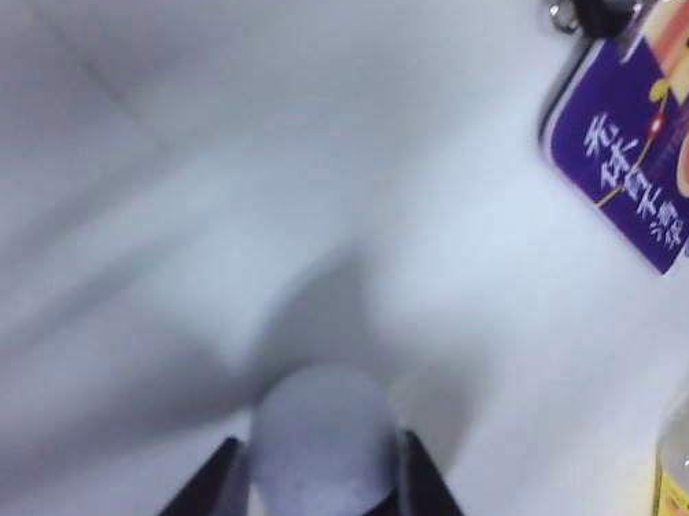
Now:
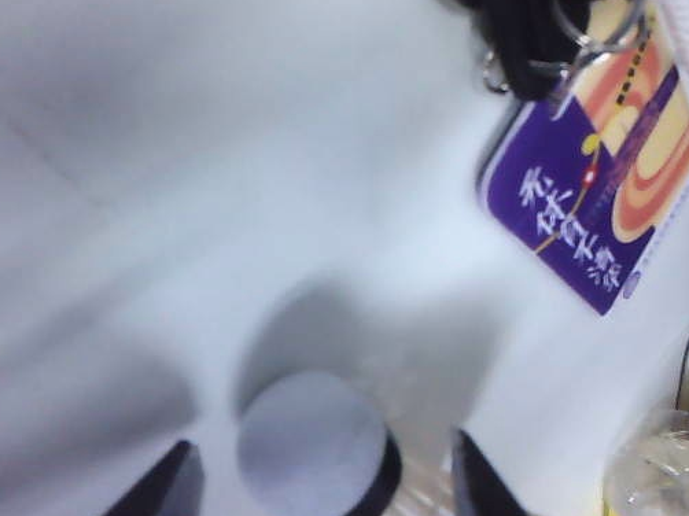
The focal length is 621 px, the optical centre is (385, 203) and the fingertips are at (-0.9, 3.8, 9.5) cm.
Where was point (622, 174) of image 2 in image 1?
out of view
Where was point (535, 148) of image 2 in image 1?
[602, 94]
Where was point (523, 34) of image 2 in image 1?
out of view
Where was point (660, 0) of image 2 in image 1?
out of view
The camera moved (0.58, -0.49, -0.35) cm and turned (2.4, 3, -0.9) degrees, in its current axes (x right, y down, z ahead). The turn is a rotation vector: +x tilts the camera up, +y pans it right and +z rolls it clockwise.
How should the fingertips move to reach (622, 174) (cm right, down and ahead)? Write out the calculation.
Match in image 1: out of view, so can't triangulate
Depth: about 17.6 cm
Right of the camera = (x - centre x) * depth / focal length = (622 - 385) * 17.6 / 621 = 6.7 cm
Down from the camera = (y - centre y) * depth / focal length = (174 - 203) * 17.6 / 621 = -0.8 cm
Offset = (right, down, depth) - fingertips = (6.7, -0.8, 17.6) - (-0.9, 3.8, 9.5) = (7.6, -4.6, 8.1) cm
Is that point where the fingertips would close? no
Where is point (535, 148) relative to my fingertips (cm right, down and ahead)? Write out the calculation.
Match in image 1: (602, 94)
Lens distortion: small
Corrected for the turn = (602, 94) rotated by (-2.4, -3, 0.9) degrees = (566, 125)
Parallax in x = 566 - 535 = 31 px
Pixels from centre = 566 - 385 = 181 px
Depth = (focal length * move right - pixels from centre * move ahead) / parallax = (621 * 0.58 - 181 * (-0.35)) / 31 = (360.18 - (-63.35)) / 31 = 423.53 / 31 = 13.7 cm
Right of the camera = (x - centre x) * depth / focal length = (535 - 385) * 13.7 / 621 = 3.3 cm
Down from the camera = (y - centre y) * depth / focal length = (148 - 203) * 13.7 / 621 = -1.2 cm
Offset = (right, down, depth) - fingertips = (3.3, -1.2, 13.7) - (-0.9, 3.8, 9.5) = (4.2, -5.0, 4.2) cm
Is that point where the fingertips would close? no
